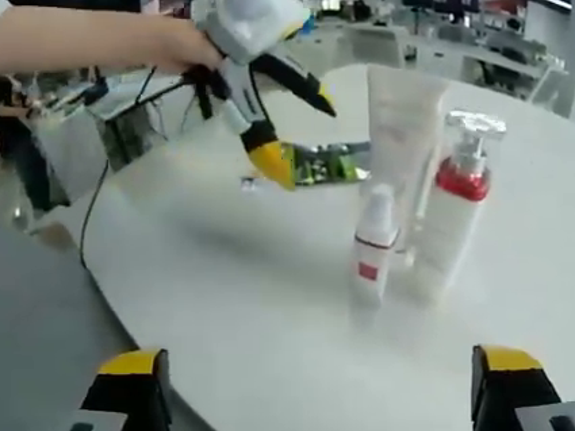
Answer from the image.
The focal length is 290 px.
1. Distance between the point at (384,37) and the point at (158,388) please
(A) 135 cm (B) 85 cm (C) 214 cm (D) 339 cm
C
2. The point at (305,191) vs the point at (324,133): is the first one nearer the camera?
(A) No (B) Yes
B
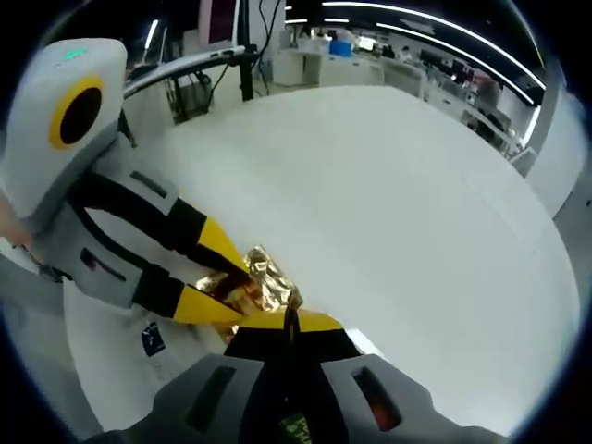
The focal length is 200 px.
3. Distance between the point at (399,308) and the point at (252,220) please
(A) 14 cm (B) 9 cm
A
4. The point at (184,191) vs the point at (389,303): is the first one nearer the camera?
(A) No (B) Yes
A
